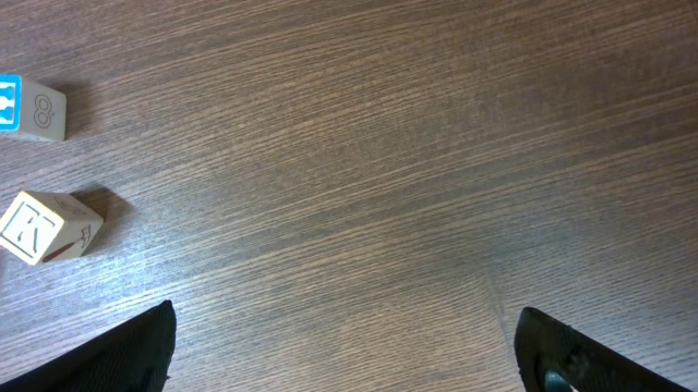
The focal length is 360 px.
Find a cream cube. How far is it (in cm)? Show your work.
Pixel: (49, 224)
Edge pixels: (24, 261), (69, 195)
Size in the image = √((69 - 24)² + (261 - 195)²) = 80 px
True size ≈ 4.2 cm
Distance = focal length · true size / size in the image = 360 · 4.2 / 80 = 18.9 cm
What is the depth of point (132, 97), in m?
0.220
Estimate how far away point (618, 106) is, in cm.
21.5
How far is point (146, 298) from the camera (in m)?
0.211
